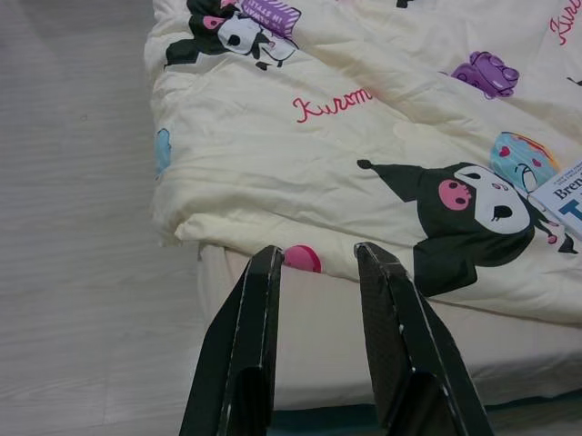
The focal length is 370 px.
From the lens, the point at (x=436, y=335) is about 73 millimetres away.
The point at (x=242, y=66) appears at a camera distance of 541 millimetres.
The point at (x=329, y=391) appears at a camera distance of 388 millimetres.
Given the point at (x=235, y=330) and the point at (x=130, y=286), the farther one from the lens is the point at (x=130, y=286).
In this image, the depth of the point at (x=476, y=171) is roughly 458 millimetres.
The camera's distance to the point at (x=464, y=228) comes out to 414 millimetres.
